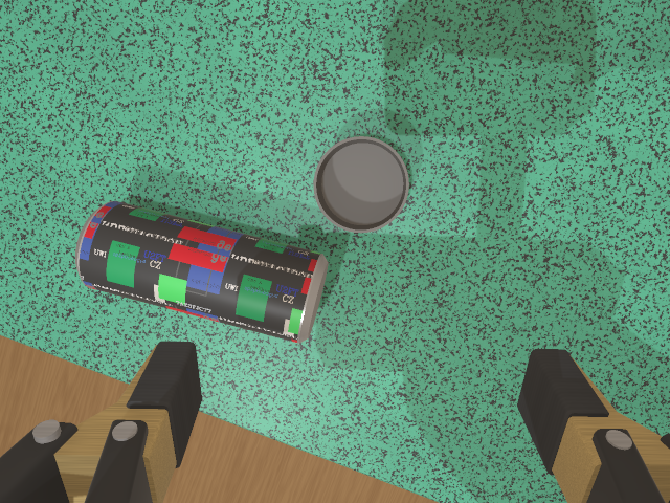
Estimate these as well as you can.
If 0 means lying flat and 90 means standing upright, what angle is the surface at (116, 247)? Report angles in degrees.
roughly 16 degrees

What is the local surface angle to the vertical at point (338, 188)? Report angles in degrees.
roughly 90 degrees

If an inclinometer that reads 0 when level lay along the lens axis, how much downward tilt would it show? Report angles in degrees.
roughly 80 degrees

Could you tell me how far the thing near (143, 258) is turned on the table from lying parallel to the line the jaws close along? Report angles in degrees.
roughly 12 degrees

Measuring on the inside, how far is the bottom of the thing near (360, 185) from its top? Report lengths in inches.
roughly 0.9 inches

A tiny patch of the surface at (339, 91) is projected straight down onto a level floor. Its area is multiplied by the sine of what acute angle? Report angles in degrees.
roughly 90 degrees

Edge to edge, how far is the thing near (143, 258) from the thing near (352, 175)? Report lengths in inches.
roughly 0.7 inches

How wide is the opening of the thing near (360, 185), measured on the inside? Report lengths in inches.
roughly 2.0 inches

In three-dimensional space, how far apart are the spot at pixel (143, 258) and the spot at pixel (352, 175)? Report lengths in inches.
roughly 5.0 inches

